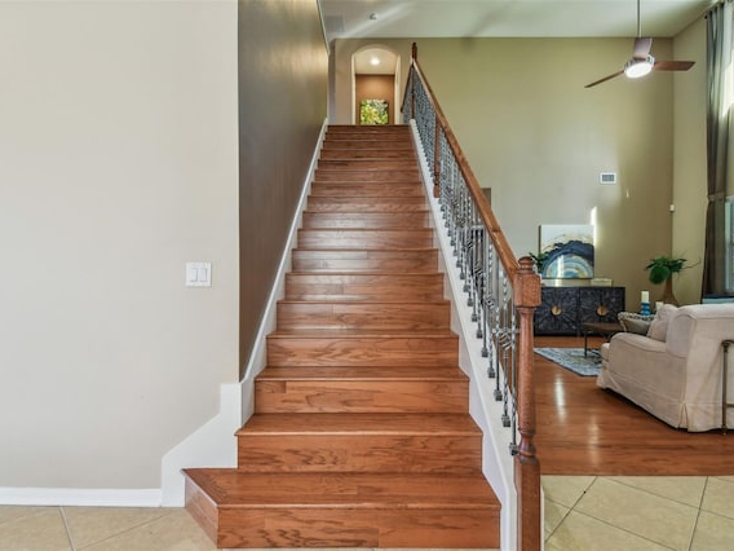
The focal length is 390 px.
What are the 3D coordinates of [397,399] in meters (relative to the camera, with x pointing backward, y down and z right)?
(-2.07, 0.66, 0.16)

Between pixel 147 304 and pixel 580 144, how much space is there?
766 centimetres

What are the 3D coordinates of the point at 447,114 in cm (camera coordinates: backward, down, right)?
(-718, -299, 150)

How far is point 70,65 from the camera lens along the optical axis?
75.6 inches

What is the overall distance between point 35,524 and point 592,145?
28.0 ft

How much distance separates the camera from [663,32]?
7.05 metres

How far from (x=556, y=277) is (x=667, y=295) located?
1638mm

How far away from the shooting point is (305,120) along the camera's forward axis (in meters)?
4.01

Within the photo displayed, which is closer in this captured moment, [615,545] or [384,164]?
[615,545]

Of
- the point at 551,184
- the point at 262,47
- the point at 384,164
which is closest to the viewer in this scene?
the point at 262,47

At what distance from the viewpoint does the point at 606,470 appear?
86.1 inches

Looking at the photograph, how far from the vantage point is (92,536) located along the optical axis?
65.9 inches

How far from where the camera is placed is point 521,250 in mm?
7109

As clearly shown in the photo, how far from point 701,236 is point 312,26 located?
6.86 meters

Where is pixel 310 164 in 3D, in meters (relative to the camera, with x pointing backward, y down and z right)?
(-4.28, -1.23, -0.62)

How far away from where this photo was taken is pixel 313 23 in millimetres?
4516

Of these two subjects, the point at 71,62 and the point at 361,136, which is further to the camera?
the point at 361,136

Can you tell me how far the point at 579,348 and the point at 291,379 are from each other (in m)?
4.74

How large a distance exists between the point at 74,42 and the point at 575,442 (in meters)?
3.67

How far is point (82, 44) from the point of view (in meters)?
1.92

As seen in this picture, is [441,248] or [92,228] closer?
[92,228]

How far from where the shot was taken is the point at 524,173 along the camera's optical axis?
7.10m

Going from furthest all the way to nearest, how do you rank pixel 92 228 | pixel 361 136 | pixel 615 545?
pixel 361 136 > pixel 92 228 > pixel 615 545
